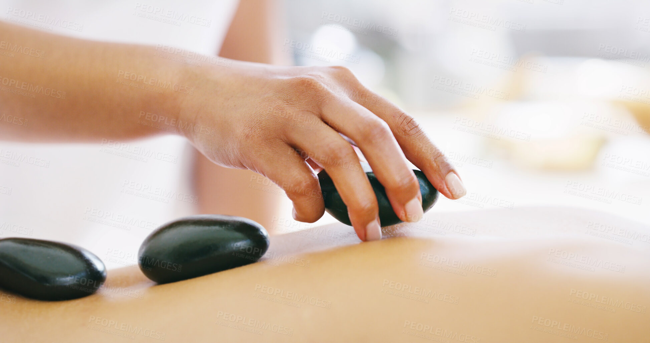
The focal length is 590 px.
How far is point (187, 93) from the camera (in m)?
0.389
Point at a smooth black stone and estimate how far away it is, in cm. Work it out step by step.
Location: (201, 247)
Endpoints: (138, 259), (268, 234)
Size in pixels = √((268 - 138)² + (259 - 234)²) = 132 px
Physical size ≈ 7.2 cm
Depth = focal length · physical size / size in pixels = 590 · 7.2 / 132 = 32.2 cm
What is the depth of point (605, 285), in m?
0.269
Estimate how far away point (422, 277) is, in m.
0.286
